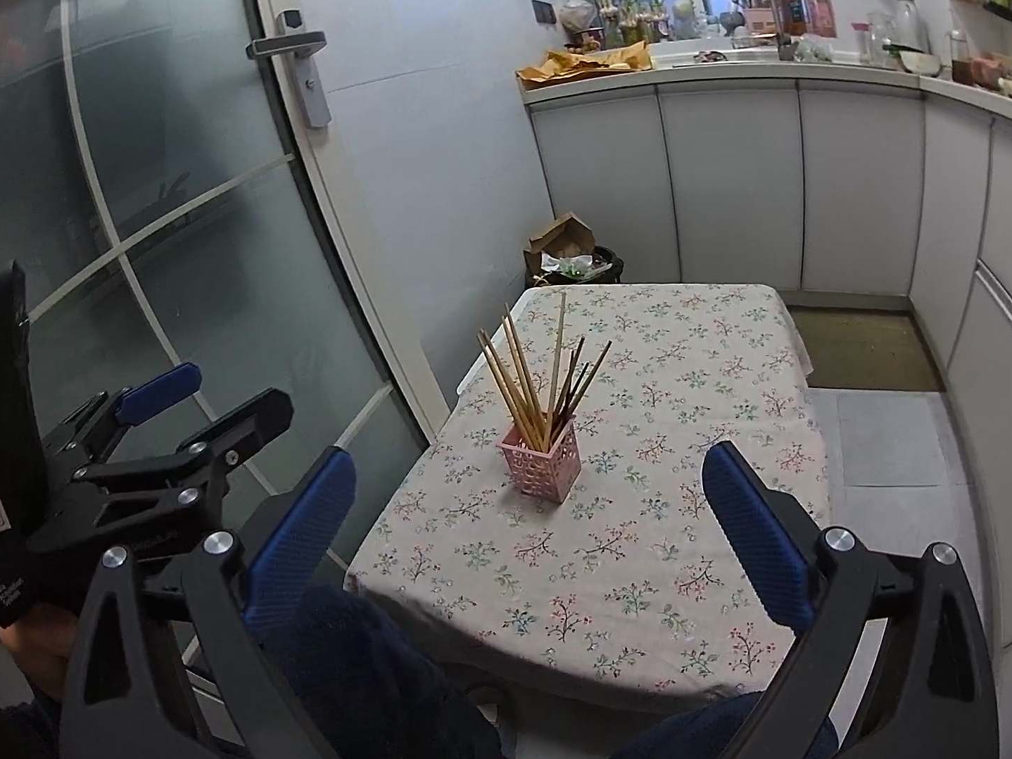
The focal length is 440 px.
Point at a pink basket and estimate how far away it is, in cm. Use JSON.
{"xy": [547, 475], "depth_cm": 52.5}
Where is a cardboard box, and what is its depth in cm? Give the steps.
Position in the image: (566, 237)
Edge pixels: (523, 254), (590, 229)
Span in pixels = √((590 − 523)² + (254 − 229)²) = 72 px
Actual span ≈ 21.1 cm
Depth = focal length × actual span / span in pixels = 440 × 21.1 / 72 = 128.9 cm
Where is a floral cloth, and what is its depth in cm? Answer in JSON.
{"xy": [621, 586], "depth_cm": 42.1}
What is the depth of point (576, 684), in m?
0.35
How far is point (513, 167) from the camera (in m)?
1.18
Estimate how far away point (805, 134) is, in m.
0.92
